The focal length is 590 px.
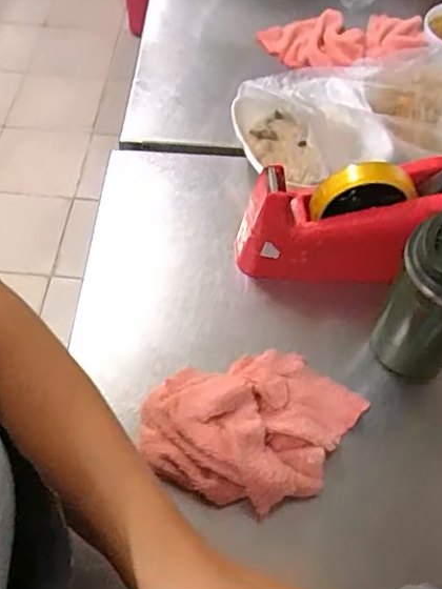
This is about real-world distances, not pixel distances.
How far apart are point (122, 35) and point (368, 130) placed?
222.4cm

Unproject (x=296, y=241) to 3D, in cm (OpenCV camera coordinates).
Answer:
(6.8, -4.8, 55.1)

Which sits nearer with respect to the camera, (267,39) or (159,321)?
(159,321)

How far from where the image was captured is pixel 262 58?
0.919 metres

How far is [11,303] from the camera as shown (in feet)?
1.174

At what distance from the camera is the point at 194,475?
1.451 feet

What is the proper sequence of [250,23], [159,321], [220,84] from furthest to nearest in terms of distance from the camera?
[250,23], [220,84], [159,321]

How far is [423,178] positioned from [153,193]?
0.931 ft

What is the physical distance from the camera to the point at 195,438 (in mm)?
446

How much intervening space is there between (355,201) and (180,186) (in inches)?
8.14

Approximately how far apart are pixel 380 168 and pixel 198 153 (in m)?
0.243

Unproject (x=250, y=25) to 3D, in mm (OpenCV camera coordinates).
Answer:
(43, -400, 916)

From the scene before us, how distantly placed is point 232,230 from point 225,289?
0.078 metres

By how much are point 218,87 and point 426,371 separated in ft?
1.498

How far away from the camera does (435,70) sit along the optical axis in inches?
27.19

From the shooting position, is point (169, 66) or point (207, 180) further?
point (169, 66)

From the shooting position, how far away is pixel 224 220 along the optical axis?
635 mm

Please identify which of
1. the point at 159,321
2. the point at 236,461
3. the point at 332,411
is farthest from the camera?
the point at 159,321

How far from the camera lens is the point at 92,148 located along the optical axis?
2.162 meters

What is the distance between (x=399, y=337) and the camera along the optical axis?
0.522 metres

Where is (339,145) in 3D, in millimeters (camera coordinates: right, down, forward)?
(124, -156, 646)

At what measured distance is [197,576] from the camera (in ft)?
0.898

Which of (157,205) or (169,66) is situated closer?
(157,205)
